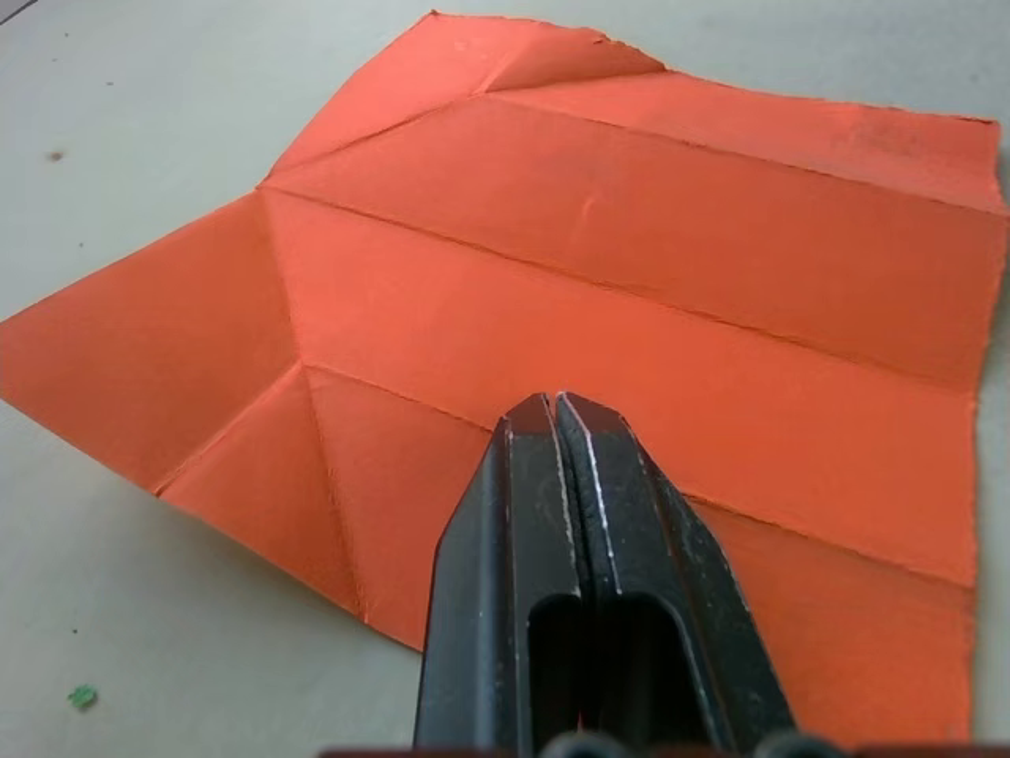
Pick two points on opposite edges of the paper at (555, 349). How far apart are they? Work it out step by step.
Real size: about 15.2 cm
Endpoints: (131, 256), (972, 442)
Size in the image = sqrt((972 - 131)^2 + (442 - 256)^2) = 861 px
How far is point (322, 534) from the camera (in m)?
0.09
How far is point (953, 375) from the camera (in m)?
0.10
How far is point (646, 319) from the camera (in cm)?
11.5
